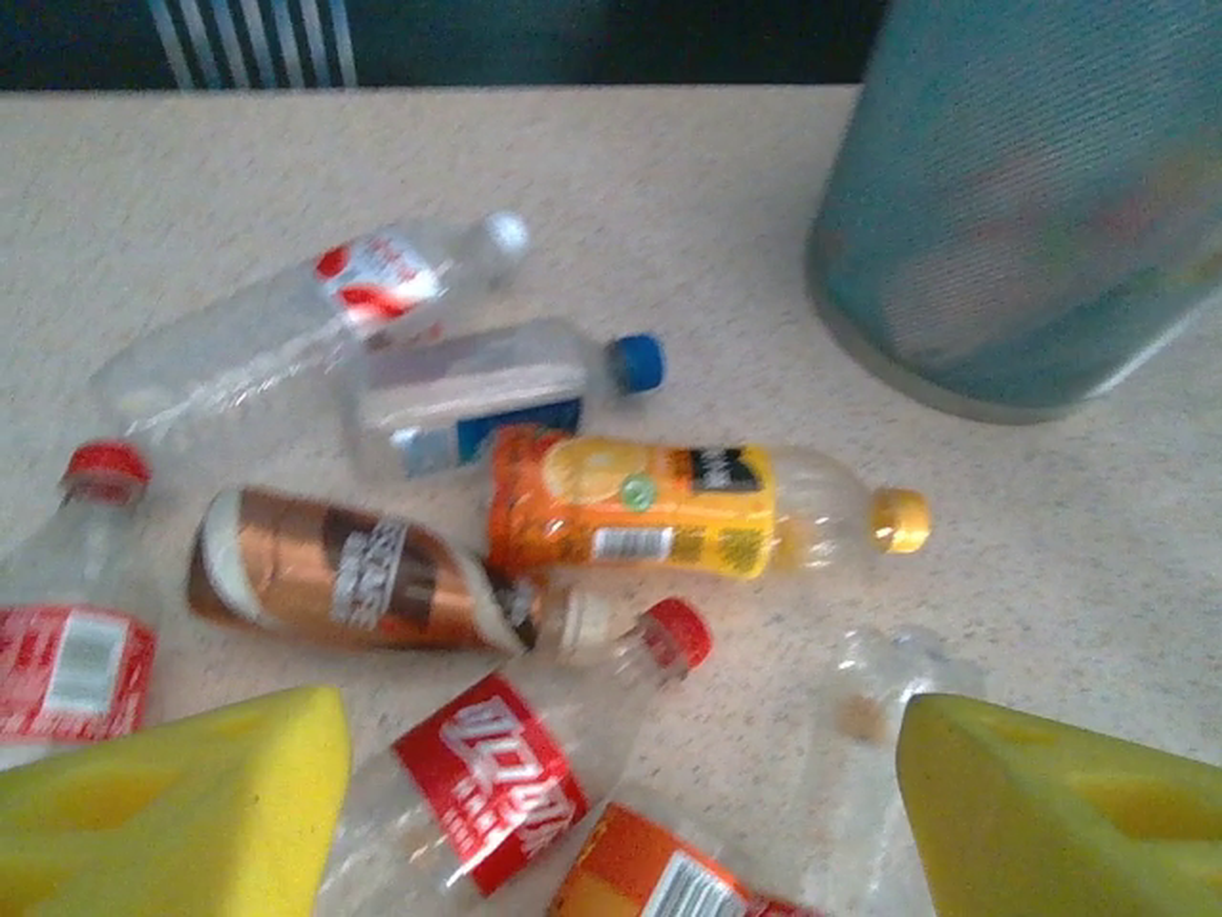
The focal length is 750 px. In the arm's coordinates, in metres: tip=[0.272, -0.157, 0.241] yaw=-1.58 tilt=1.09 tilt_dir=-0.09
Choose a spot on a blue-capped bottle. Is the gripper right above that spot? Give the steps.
Blue-capped bottle: pixel (478, 392)
Going straight down, the gripper lands at: (526, 888)
Error right in the image ≈ -0.041 m
Error up in the image ≈ 0.197 m
Image right, in the arm's axes = (cos(yaw), sin(yaw)) = (cos(-1.58), sin(-1.58)) = (-0.009, -1.000)
Image up, in the arm's axes = (-sin(yaw), cos(yaw)) = (1.000, -0.009)
Move = error right * image right + error up * image up = -0.041 * (-0.009, -1.000) + 0.197 * (1.000, -0.009) = (0.197, 0.039) m
New position = tip + move = (0.272, -0.157) + (0.197, 0.039) = (0.469, -0.118) m
Distance to move = sqrt(0.197^2 + 0.039^2) = 0.201 m
Lined up (within 0.02 m)? 0.201 >= 0.02, so no
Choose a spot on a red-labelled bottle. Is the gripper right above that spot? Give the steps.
Red-labelled bottle: pixel (478, 784)
Going straight down, the gripper lands at: (526, 888)
Error right in the image ≈ -0.021 m
Error up in the image ≈ 0.025 m
Image right, in the arm's axes = (cos(yaw), sin(yaw)) = (cos(-1.58), sin(-1.58)) = (-0.009, -1.000)
Image up, in the arm's axes = (-sin(yaw), cos(yaw)) = (1.000, -0.009)
Move = error right * image right + error up * image up = -0.021 * (-0.009, -1.000) + 0.025 * (1.000, -0.009) = (0.025, 0.021) m
New position = tip + move = (0.272, -0.157) + (0.025, 0.021) = (0.297, -0.136) m
Distance to move = sqrt(0.025^2 + 0.021^2) = 0.033 m
Lined up (within 0.02 m)? 0.033 >= 0.02, so no
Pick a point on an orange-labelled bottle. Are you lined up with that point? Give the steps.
Orange-labelled bottle: pixel (659, 507)
Going straight down, the gripper lands at: (526, 888)
Error right in the image ≈ 0.042 m
Error up in the image ≈ 0.138 m
Image right, in the arm's axes = (cos(yaw), sin(yaw)) = (cos(-1.58), sin(-1.58)) = (-0.009, -1.000)
Image up, in the arm's axes = (-sin(yaw), cos(yaw)) = (1.000, -0.009)
Move = error right * image right + error up * image up = 0.042 * (-0.009, -1.000) + 0.138 * (1.000, -0.009) = (0.138, -0.043) m
New position = tip + move = (0.272, -0.157) + (0.138, -0.043) = (0.410, -0.200) m
Distance to move = sqrt(0.138^2 + (-0.043)^2) = 0.145 m
Lined up (within 0.02 m)? 0.145 >= 0.02, so no
